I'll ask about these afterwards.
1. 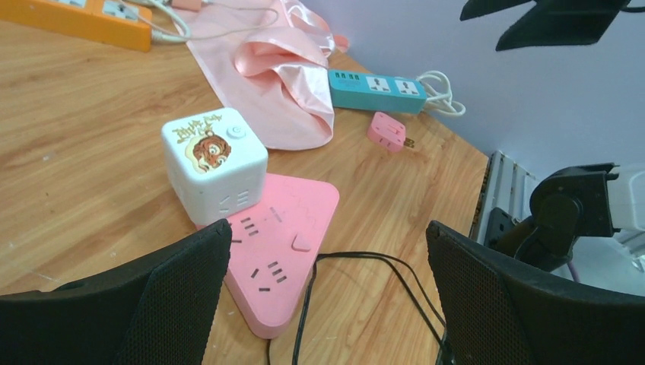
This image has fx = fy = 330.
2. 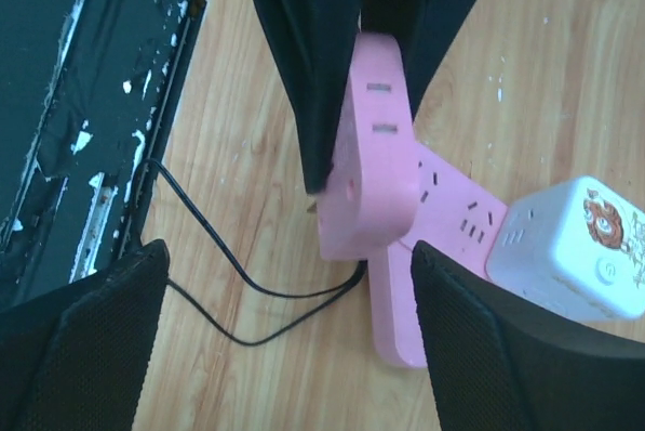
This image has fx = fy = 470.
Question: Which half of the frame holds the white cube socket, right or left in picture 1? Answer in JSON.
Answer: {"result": "left"}

